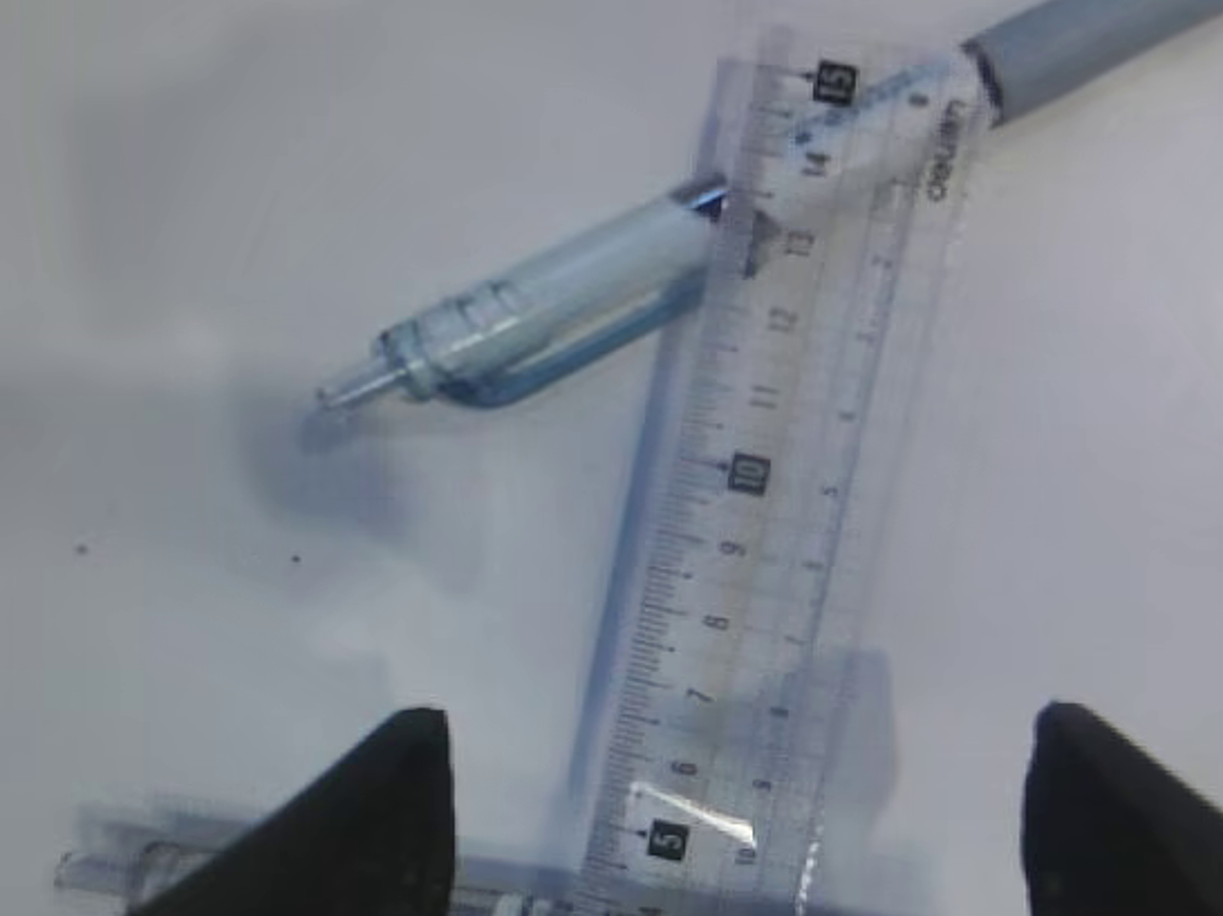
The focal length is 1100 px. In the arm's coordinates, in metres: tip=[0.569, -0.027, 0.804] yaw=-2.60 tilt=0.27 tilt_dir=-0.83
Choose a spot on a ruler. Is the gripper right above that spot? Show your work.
Ruler: at (778, 408)
Going straight down, the gripper lands at: (746, 717)
Offset right in the image ≈ 0.003 m
Offset up in the image ≈ 0.040 m
Image right, in the arm's axes = (cos(yaw), sin(yaw)) = (cos(-2.60), sin(-2.60)) = (-0.857, -0.516)
Image up, in the arm's axes = (-sin(yaw), cos(yaw)) = (0.516, -0.857)
Move = offset right · image right + offset up · image up = 0.003 · (-0.857, -0.516) + 0.040 · (0.516, -0.857) = (0.018, -0.036) m
Target = tip + move = (0.569, -0.027) + (0.018, -0.036) = (0.587, -0.063) m
Length of the move = √(0.018² + (-0.036)²) = 0.040 m
Lined up (within 0.02 m)? 0.040 ≥ 0.02, so no
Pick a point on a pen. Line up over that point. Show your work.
Pen: at (496, 341)
Going straight down, the gripper lands at: (746, 717)
Offset right in the image ≈ -0.033 m
Offset up in the image ≈ 0.048 m
Image right, in the arm's axes = (cos(yaw), sin(yaw)) = (cos(-2.60), sin(-2.60)) = (-0.857, -0.516)
Image up, in the arm's axes = (-sin(yaw), cos(yaw)) = (0.516, -0.857)
Move = offset right · image right + offset up · image up = -0.033 · (-0.857, -0.516) + 0.048 · (0.516, -0.857) = (0.053, -0.024) m
Target = tip + move = (0.569, -0.027) + (0.053, -0.024) = (0.622, -0.051) m
Length of the move = √(0.053² + (-0.024)²) = 0.058 m
Lined up already (within 0.02 m)? 0.058 ≥ 0.02, so no
